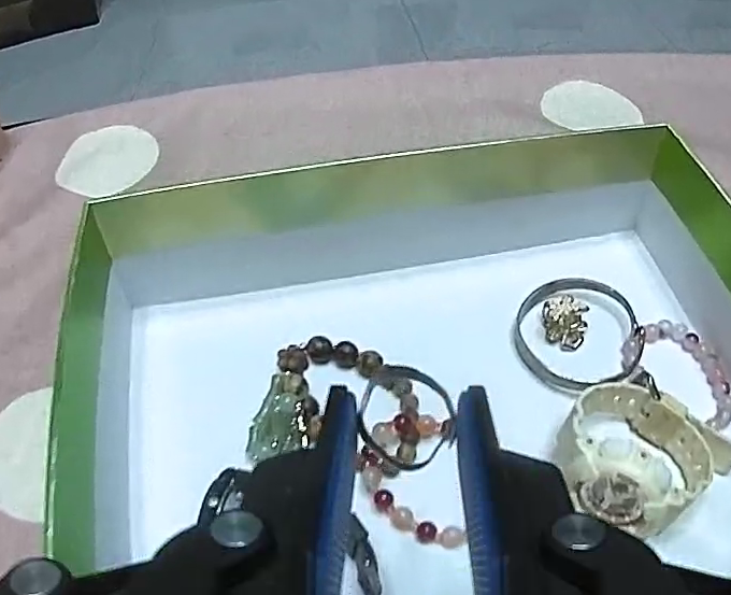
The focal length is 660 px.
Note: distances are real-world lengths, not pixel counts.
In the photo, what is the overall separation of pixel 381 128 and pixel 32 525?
30.7 cm

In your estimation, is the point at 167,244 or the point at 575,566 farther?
the point at 167,244

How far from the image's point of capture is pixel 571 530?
0.081 m

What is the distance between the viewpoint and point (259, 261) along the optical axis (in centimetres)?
31.1

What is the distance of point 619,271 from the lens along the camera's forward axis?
0.329 meters

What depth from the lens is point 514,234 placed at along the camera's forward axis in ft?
1.078

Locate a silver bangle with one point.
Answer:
(565, 330)

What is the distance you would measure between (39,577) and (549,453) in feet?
0.756

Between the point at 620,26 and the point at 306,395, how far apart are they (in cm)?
151.0

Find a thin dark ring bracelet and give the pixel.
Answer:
(404, 433)

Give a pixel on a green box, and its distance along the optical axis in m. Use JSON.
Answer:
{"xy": [71, 352], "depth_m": 0.225}

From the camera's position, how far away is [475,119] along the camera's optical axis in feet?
1.376

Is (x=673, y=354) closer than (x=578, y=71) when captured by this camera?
Yes

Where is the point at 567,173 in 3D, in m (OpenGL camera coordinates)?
(0.097, 0.059, -0.305)

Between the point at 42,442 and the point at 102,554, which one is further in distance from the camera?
the point at 42,442

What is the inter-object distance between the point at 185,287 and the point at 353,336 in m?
0.085

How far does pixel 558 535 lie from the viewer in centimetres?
8.1

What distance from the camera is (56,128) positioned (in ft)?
1.408

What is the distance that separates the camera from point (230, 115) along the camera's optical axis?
0.425m

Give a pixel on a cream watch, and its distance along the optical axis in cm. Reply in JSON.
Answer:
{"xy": [630, 470], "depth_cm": 21.5}

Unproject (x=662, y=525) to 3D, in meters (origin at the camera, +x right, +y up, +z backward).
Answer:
(0.111, -0.089, -0.223)

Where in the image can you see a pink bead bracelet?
(700, 357)

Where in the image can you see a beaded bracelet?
(410, 513)
